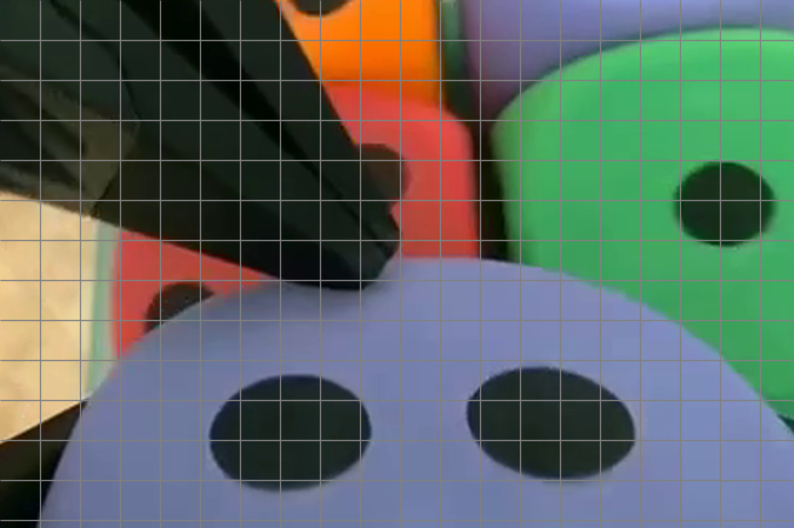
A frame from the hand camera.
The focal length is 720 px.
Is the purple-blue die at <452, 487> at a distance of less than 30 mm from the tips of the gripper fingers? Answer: No.
